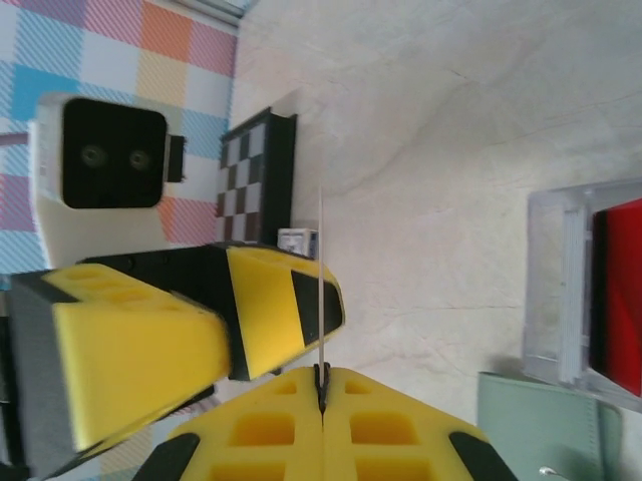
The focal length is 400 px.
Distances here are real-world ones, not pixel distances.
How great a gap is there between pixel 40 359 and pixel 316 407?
0.256ft

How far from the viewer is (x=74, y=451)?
9.3 centimetres

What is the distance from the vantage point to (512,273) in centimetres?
27.5

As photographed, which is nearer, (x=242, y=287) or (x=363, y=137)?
(x=242, y=287)

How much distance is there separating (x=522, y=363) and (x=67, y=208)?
0.279 m

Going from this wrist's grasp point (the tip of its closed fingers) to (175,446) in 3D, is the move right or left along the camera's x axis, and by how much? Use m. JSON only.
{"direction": "left", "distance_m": 0.023}

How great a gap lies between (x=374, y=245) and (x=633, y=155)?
0.217m

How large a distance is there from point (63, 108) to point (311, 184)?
0.369 meters

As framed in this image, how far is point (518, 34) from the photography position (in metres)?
0.284

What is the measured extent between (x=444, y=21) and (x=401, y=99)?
0.073 metres

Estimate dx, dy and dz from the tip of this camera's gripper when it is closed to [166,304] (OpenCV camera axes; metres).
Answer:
(-0.040, -0.019, 0.008)

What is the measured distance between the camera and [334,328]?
136 mm

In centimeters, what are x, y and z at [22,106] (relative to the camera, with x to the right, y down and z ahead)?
(-46.9, -21.6, 62.3)

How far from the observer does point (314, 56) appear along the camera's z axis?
515mm

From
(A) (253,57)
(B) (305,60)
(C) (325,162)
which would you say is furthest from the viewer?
(A) (253,57)

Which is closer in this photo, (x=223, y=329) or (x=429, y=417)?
(x=429, y=417)

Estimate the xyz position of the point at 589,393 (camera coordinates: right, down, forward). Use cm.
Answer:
(15.7, 8.7, 22.4)

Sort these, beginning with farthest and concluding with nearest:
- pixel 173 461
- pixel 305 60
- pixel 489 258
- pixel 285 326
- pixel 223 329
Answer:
1. pixel 305 60
2. pixel 489 258
3. pixel 285 326
4. pixel 223 329
5. pixel 173 461

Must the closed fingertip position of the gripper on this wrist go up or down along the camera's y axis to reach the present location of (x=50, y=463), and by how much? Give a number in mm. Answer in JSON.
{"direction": "down", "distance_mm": 23}

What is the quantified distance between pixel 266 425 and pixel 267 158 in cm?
47.2

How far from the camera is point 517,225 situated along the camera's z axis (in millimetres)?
274

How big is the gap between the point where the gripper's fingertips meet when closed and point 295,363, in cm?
41.3

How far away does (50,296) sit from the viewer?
0.099 m

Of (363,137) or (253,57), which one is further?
(253,57)

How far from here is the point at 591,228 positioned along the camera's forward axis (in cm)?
19.5

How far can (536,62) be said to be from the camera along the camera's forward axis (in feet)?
0.890

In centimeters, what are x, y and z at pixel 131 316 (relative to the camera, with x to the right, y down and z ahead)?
(-4.4, 1.8, 9.3)
